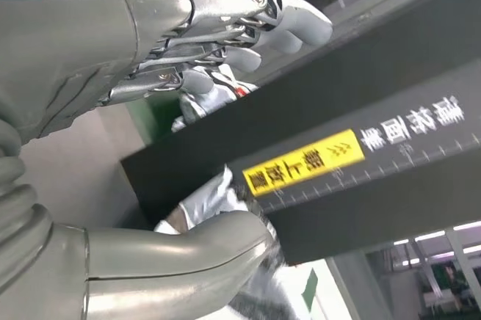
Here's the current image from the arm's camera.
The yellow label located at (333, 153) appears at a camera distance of 24 centimeters.
